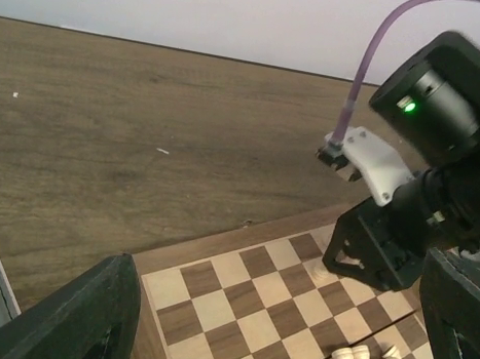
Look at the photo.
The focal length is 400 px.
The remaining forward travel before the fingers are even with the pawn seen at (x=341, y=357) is 154 millimeters.
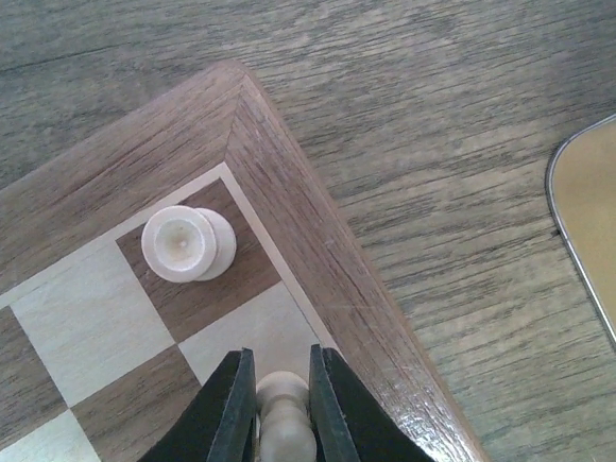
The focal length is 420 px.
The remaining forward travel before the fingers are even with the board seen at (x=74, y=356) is 7 millimeters.
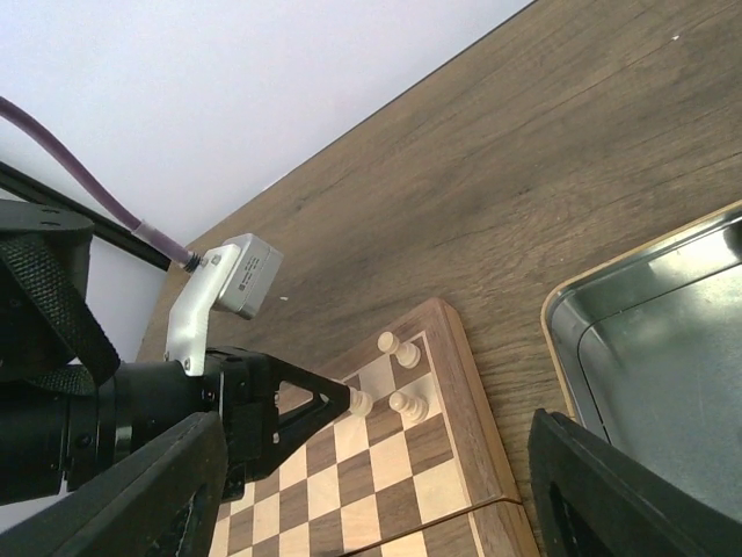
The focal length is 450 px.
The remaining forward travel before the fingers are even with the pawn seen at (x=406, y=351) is 191 millimeters.
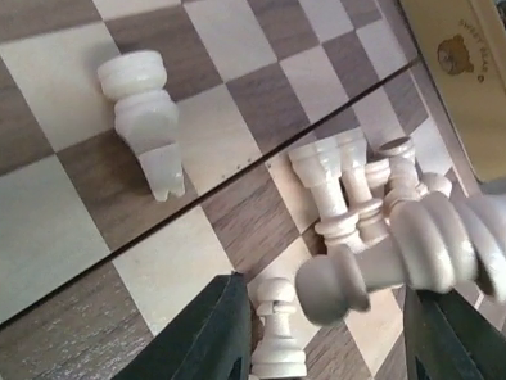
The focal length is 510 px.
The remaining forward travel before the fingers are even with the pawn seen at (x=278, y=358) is 25 millimeters.
